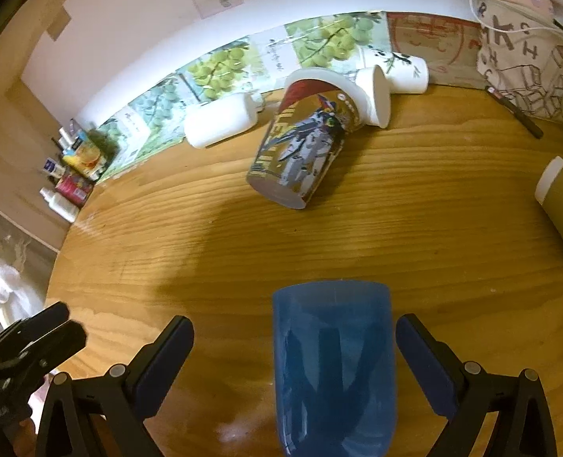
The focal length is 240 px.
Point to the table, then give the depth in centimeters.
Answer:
(430,221), 17.0 centimeters

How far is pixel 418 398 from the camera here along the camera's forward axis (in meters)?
0.111

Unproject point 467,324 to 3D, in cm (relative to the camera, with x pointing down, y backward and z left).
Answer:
(6.5, -12.2, -12.9)

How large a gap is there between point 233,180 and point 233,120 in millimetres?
86

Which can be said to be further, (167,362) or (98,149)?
(98,149)

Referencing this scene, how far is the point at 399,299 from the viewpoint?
0.151 m

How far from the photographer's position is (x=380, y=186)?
201mm

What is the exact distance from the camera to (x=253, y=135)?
306 mm

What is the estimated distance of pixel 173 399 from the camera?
0.546 feet

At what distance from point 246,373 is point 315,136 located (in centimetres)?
19.0

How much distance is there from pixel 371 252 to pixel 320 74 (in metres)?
0.159

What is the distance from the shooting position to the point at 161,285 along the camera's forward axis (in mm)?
235

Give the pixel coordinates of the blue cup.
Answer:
(334, 378)

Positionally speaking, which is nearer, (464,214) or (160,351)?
(160,351)

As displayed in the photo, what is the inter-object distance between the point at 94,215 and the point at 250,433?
1.637ft

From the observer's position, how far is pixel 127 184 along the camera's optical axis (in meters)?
0.394

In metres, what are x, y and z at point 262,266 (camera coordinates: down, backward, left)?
(0.032, -0.203, 0.016)

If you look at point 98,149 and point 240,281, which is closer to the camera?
point 240,281

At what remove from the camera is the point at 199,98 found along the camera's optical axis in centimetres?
41.9
